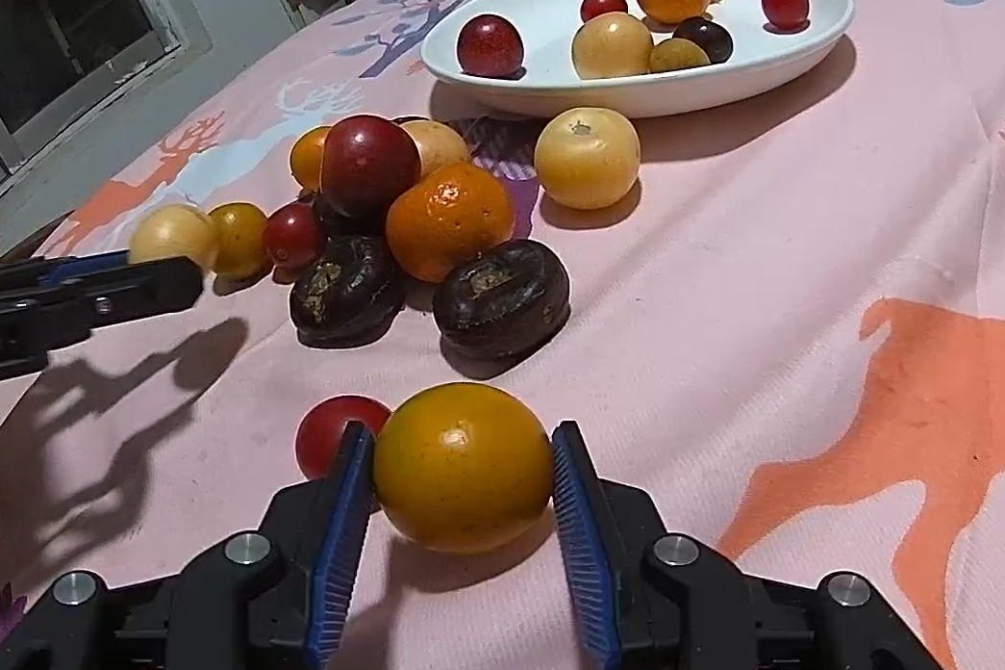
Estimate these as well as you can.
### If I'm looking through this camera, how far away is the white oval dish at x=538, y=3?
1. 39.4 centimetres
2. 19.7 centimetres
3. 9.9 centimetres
1

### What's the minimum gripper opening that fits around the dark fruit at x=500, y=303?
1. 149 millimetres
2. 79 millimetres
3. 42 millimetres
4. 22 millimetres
3

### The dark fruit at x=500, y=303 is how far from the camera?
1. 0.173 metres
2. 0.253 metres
1

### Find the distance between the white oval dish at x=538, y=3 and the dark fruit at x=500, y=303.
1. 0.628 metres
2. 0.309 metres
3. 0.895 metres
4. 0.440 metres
2

